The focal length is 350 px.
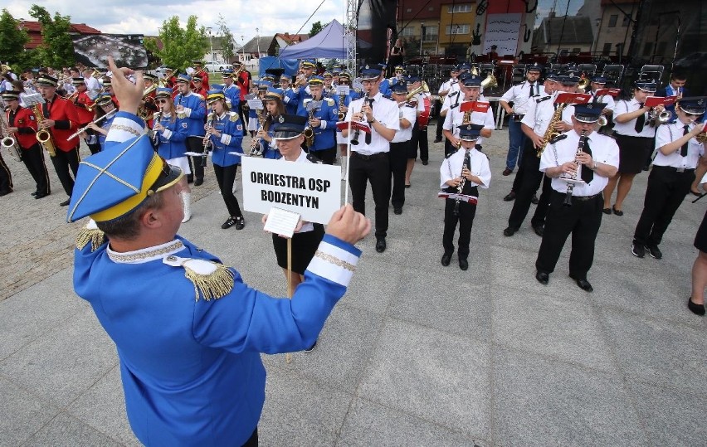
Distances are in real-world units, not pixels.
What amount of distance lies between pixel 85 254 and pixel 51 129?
24.6 ft

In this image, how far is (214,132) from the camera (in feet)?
18.4

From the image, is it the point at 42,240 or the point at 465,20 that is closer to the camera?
the point at 42,240

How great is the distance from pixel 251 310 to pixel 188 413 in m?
0.63

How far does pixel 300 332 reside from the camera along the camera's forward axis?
4.09 feet

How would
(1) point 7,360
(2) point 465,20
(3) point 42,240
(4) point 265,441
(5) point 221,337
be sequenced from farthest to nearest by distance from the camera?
1. (2) point 465,20
2. (3) point 42,240
3. (1) point 7,360
4. (4) point 265,441
5. (5) point 221,337

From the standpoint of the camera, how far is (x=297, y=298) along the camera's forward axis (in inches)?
50.4

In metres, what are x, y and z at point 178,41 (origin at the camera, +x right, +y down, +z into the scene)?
(-18.14, -18.96, 36.34)

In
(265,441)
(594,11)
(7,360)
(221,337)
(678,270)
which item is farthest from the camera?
(594,11)

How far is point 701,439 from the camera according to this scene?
2637mm

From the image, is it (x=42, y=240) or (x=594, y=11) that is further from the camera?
(x=594, y=11)

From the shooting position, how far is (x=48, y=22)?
87.0ft

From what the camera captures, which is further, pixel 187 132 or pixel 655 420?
pixel 187 132

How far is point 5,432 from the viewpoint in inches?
109

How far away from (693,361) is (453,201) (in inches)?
113

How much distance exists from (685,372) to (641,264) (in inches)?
86.4

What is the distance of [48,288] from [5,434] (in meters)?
2.39

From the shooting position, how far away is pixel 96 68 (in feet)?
57.8

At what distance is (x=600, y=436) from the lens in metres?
2.67

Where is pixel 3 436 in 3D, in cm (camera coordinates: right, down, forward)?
(-274, 167, 274)

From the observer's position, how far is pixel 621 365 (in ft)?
10.8

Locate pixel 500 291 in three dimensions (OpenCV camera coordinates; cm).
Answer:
(184, 85, 438)

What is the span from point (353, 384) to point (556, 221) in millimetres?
3110
